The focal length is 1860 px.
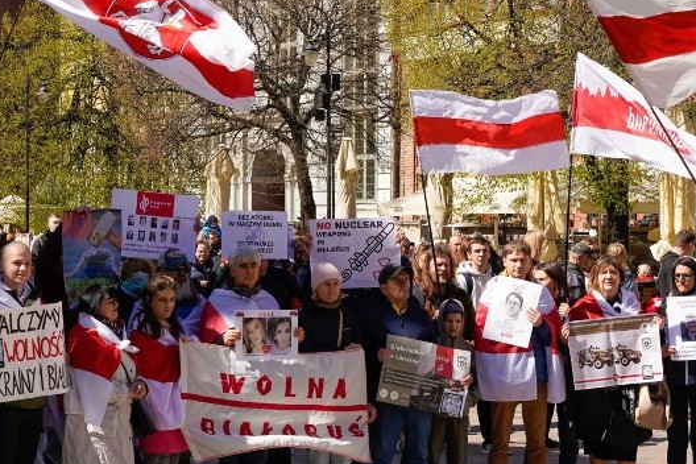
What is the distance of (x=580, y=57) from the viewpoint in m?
14.4

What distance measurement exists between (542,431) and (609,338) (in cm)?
77

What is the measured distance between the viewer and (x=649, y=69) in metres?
11.7

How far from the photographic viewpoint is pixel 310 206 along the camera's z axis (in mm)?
44654

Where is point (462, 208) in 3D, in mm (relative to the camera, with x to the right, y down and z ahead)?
(2224, -450, 36213)

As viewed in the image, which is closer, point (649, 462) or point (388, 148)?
point (649, 462)

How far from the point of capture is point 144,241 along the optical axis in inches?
564

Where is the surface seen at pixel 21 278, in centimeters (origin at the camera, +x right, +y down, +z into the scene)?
(-182, 26, 1039)

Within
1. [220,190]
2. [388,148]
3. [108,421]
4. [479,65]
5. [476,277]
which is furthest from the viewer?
[388,148]

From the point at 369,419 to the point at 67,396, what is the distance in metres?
2.08

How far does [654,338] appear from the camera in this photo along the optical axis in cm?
1228

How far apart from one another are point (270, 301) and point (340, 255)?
173 centimetres

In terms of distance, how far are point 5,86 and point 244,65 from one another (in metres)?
41.2

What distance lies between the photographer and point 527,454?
12.3m

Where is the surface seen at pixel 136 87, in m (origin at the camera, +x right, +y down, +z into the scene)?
(-5.25, -3.58, 46.05)

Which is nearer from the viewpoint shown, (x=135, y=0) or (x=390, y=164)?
(x=135, y=0)

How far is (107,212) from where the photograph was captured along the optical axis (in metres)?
12.2

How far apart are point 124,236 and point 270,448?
2.96 meters

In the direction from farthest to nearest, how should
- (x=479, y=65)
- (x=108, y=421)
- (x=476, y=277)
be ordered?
(x=479, y=65), (x=476, y=277), (x=108, y=421)

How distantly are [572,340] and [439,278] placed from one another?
127 centimetres

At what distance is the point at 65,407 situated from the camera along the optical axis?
35.1 feet

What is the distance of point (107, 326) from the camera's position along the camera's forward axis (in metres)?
10.9
